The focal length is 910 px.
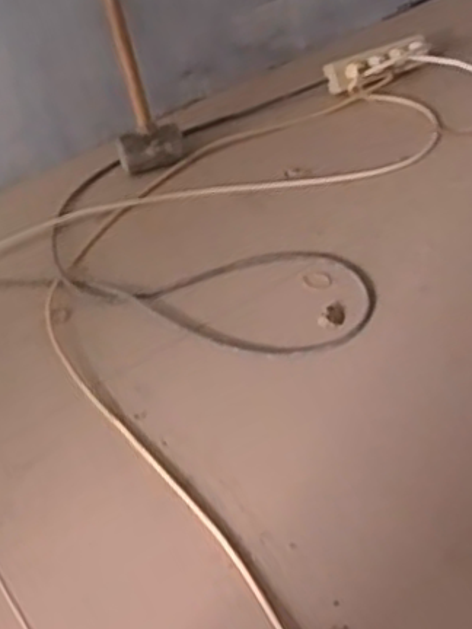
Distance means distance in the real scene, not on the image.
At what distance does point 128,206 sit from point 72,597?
669 mm

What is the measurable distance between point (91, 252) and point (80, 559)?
0.504 metres

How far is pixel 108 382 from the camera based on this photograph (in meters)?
1.158

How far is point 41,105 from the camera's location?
1462 millimetres

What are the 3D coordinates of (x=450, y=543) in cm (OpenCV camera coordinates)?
(22.3, 23.7, 95.1)

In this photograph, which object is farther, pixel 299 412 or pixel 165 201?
pixel 165 201

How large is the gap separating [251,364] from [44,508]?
30.1 cm

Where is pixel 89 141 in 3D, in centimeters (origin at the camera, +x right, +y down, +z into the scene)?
(-24.9, -29.4, 153.0)

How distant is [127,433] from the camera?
1101 millimetres

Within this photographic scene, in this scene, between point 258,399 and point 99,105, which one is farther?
point 99,105

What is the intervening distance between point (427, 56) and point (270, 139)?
32.9 centimetres

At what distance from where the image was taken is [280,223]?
138.3cm

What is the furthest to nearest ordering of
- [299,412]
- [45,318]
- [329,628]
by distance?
[45,318], [299,412], [329,628]

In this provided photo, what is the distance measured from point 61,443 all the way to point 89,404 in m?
0.063

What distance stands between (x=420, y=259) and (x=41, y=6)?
0.699 metres

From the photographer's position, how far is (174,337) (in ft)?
3.950

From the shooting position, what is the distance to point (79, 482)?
105.9cm

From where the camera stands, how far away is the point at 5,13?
1.364 metres

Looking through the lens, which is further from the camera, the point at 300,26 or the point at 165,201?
the point at 300,26

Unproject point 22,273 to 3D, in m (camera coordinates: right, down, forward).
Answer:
(-0.309, -0.061, 1.317)

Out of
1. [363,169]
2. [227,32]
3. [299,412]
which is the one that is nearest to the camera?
[299,412]

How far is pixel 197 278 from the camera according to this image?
52.09 inches

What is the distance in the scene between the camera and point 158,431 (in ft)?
3.611
